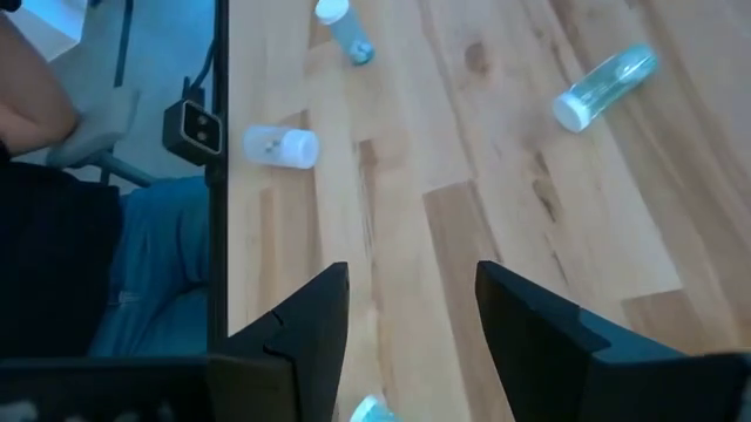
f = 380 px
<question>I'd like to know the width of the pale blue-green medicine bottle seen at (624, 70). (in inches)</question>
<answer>~0.9 inches.</answer>
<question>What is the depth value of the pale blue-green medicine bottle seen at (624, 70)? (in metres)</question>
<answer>~0.239 metres.</answer>
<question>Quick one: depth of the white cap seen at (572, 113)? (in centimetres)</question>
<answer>~23.9 centimetres.</answer>
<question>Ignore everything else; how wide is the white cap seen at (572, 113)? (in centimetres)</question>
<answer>~2.7 centimetres.</answer>
